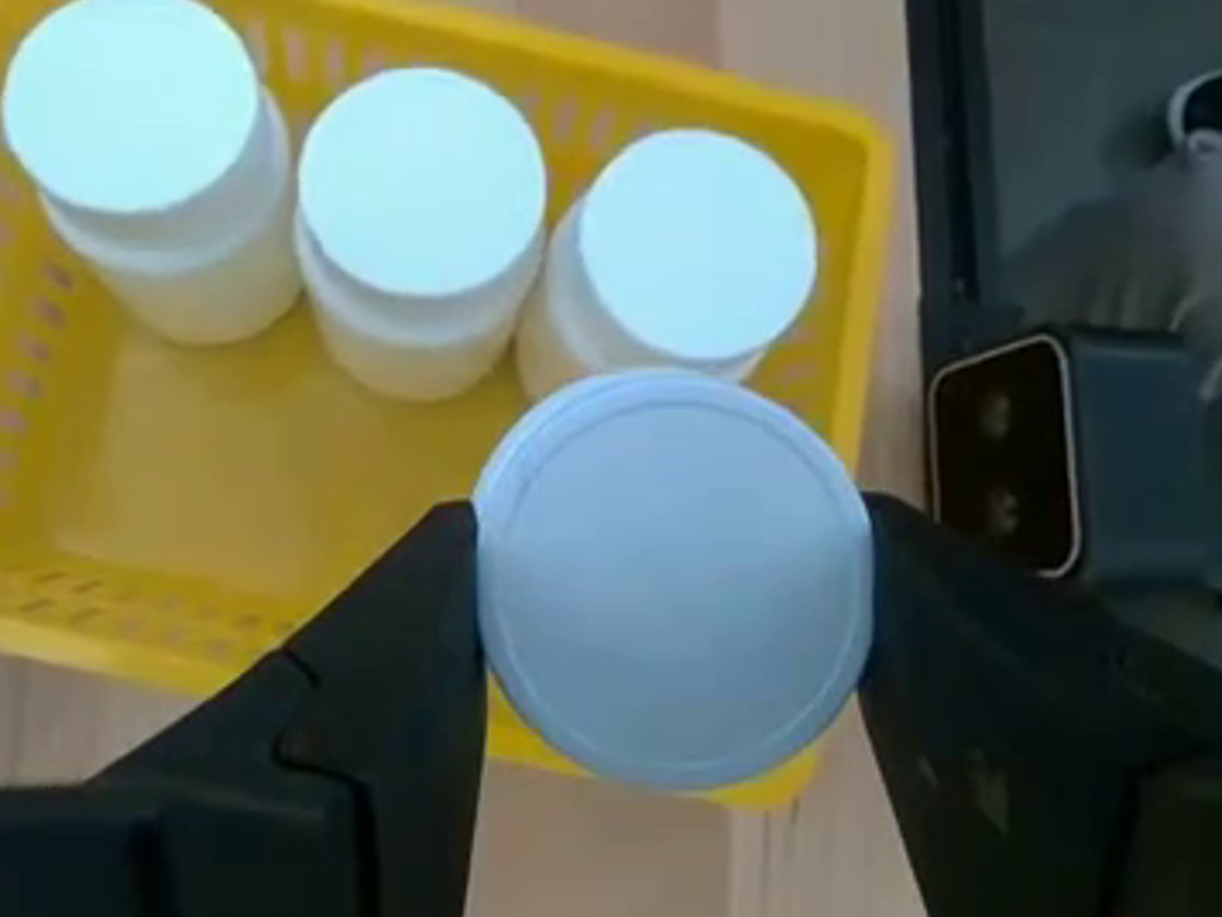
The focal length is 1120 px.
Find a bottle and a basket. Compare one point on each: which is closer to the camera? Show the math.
Bottle: at (142, 121), depth: about 15.7 cm
Basket: at (97, 499), depth: about 21.2 cm
Compare the depths: 15.7 < 21.2
Closer: bottle
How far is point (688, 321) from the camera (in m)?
0.161
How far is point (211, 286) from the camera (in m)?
0.183
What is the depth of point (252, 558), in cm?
21.3
